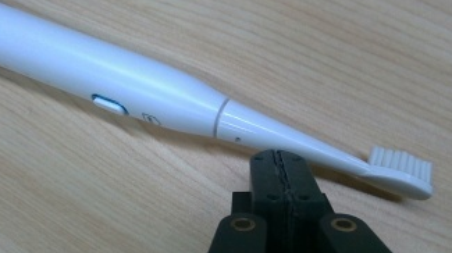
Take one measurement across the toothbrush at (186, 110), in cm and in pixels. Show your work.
Actual size ≈ 2.0 cm
Edges: (179, 129), (197, 81)
Size in the image = √((197 - 179)² + (129 - 81)²) = 51 px
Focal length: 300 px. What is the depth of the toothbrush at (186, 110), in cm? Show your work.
Depth = focal length · actual size / size in the image = 300 · 2.0 / 51 = 11.8 cm
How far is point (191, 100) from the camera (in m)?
0.115
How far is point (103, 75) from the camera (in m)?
0.118
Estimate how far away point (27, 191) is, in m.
0.125
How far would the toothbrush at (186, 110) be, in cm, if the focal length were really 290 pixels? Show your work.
Depth = focal length · actual size / size in the image = 290 · 2.0 / 51 = 11.4 cm
